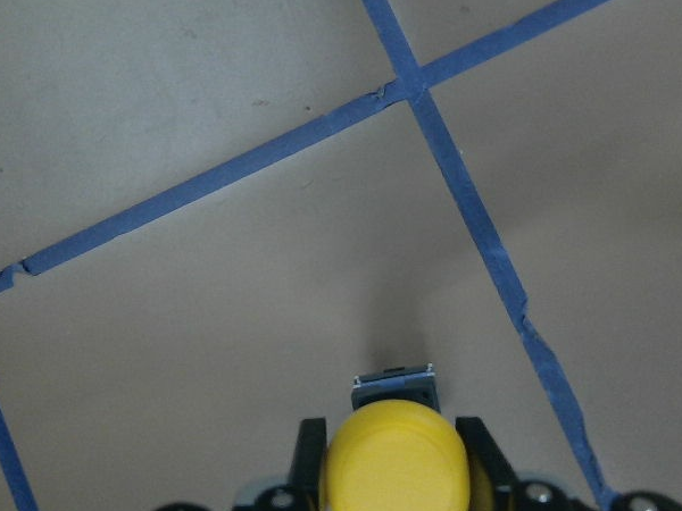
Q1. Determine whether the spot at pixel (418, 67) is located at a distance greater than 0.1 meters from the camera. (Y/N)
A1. Y

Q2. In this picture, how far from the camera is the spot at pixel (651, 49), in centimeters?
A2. 21.4 centimeters

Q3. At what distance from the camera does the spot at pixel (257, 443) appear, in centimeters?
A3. 23.1 centimeters

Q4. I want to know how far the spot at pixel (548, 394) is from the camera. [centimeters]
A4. 21.3 centimeters

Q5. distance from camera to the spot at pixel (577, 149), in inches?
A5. 8.5 inches

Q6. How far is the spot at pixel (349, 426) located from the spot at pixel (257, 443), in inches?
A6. 3.8 inches

